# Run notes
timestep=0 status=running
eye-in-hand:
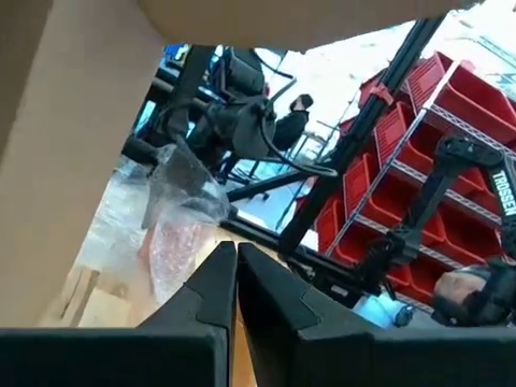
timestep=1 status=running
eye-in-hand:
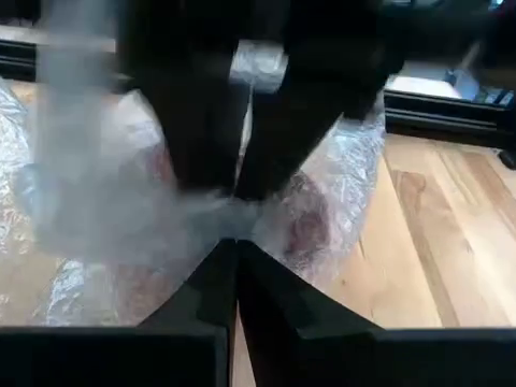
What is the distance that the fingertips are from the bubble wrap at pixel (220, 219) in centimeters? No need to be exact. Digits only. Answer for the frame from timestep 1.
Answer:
2
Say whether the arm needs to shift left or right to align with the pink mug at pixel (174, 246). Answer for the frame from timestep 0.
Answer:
left
